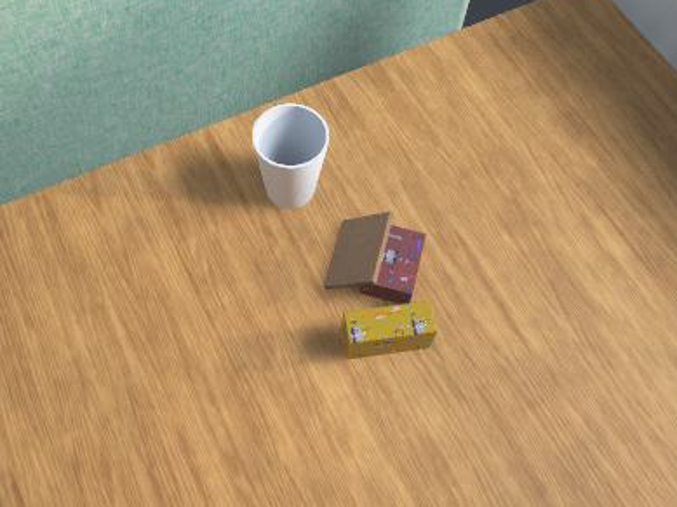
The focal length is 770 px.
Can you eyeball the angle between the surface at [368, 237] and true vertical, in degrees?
About 47 deg
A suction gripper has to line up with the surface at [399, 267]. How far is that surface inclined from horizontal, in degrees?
About 0 deg
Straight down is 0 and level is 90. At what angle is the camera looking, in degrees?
About 26 deg
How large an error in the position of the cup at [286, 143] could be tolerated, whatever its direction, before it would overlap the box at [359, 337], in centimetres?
About 15.5 cm
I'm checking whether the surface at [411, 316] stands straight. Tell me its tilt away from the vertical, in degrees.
About 90 deg
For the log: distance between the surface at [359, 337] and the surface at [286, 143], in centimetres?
About 25.4 cm
